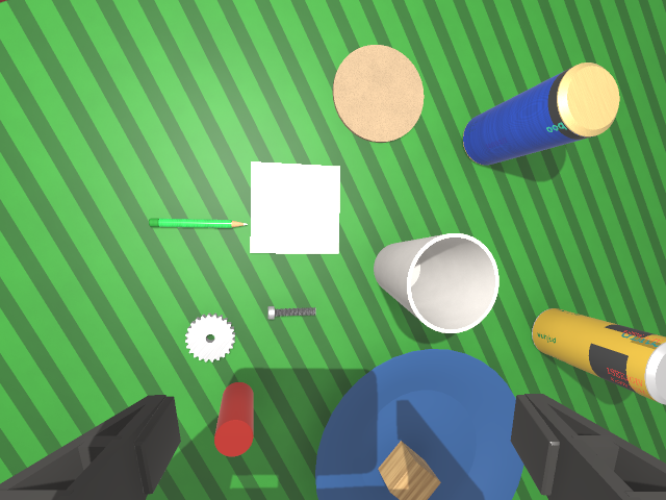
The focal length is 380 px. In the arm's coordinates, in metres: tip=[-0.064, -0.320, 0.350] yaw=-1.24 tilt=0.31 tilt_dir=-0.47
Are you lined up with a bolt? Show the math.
Bolt: pixel (290, 311)
Where the gripper would land: (278, 279)
Gap right in the picture ≈ 0.012 m
Gap up in the picture ≈ -0.030 m
Picture right, in the arm's axes = (cos(yaw), sin(yaw)) = (cos(-1.24), sin(-1.24)) = (0.325, -0.946)
Picture up, in the arm's axes = (-sin(yaw), cos(yaw)) = (0.946, 0.325)
Move = gap right × picture right + gap up × picture up = 0.012 × (0.325, -0.946) + (-0.030) × (0.946, 0.325) = (-0.024, -0.021) m
Target = tip + move = (-0.064, -0.320) + (-0.024, -0.021) = (-0.088, -0.341) m
Distance to move = √((-0.024)² + (-0.021)²) = 0.032 m
Lined up (within 0.02 m)? 0.032 ≥ 0.02, so no
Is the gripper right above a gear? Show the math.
Gear: pixel (206, 345)
Where the gripper would land: (278, 279)
Gap right in the picture ≈ -0.066 m
Gap up in the picture ≈ -0.058 m
Picture right, in the arm's axes = (cos(yaw), sin(yaw)) = (cos(-1.24), sin(-1.24)) = (0.325, -0.946)
Picture up, in the arm's axes = (-sin(yaw), cos(yaw)) = (0.946, 0.325)
Move = gap right × picture right + gap up × picture up = -0.066 × (0.325, -0.946) + (-0.058) × (0.946, 0.325) = (-0.076, 0.044) m
Target = tip + move = (-0.064, -0.320) + (-0.076, 0.044) = (-0.140, -0.276) m
Distance to move = √((-0.076)² + 0.044²) = 0.088 m
Lined up (within 0.02 m)? 0.088 ≥ 0.02, so no
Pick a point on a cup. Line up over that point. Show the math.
Cup: pixel (440, 279)
Where the gripper would land: (278, 279)
Gap right in the picture ≈ 0.150 m
Gap up in the picture ≈ -0.001 m
Picture right, in the arm's axes = (cos(yaw), sin(yaw)) = (cos(-1.24), sin(-1.24)) = (0.325, -0.946)
Picture up, in the arm's axes = (-sin(yaw), cos(yaw)) = (0.946, 0.325)
Move = gap right × picture right + gap up × picture up = 0.150 × (0.325, -0.946) + (-0.001) × (0.946, 0.325) = (0.048, -0.142) m
Target = tip + move = (-0.064, -0.320) + (0.048, -0.142) = (-0.016, -0.462) m
Distance to move = √(0.048² + (-0.142)²) = 0.150 m
Already lined up (within 0.02 m)? 0.150 ≥ 0.02, so no
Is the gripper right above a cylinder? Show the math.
Cylinder: pixel (235, 420)
Where the gripper would land: (278, 279)
Gap right in the picture ≈ -0.038 m
Gap up in the picture ≈ -0.098 m
Picture right, in the arm's axes = (cos(yaw), sin(yaw)) = (cos(-1.24), sin(-1.24)) = (0.325, -0.946)
Picture up, in the arm's axes = (-sin(yaw), cos(yaw)) = (0.946, 0.325)
Move = gap right × picture right + gap up × picture up = -0.038 × (0.325, -0.946) + (-0.098) × (0.946, 0.325) = (-0.105, 0.004) m
Target = tip + move = (-0.064, -0.320) + (-0.105, 0.004) = (-0.169, -0.316) m
Distance to move = √((-0.105)² + 0.004²) = 0.105 m
Lined up (within 0.02 m)? 0.105 ≥ 0.02, so no
